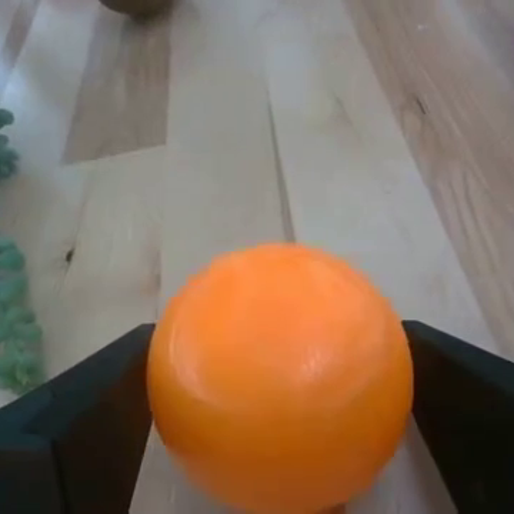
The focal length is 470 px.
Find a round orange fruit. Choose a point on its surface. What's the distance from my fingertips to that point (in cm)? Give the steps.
Where the fingertips would meet: at (281, 339), depth: about 10.9 cm
Round orange fruit: at (280, 374), depth: about 7.2 cm
Ahead = object depth - fingertip depth = 7.2 - 10.9 = -3.7 cm
Right of the fingertips: about -0.4 cm
Down from the fingertips: about -0.1 cm
Distance = sqrt(ahead^2 + right^2 + down^2) = sqrt((-3.7)^2 + (-0.4)^2 + (-0.1)^2) = 3.7 cm
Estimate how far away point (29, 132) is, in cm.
21.2
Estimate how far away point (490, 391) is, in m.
0.07
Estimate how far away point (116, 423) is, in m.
0.08
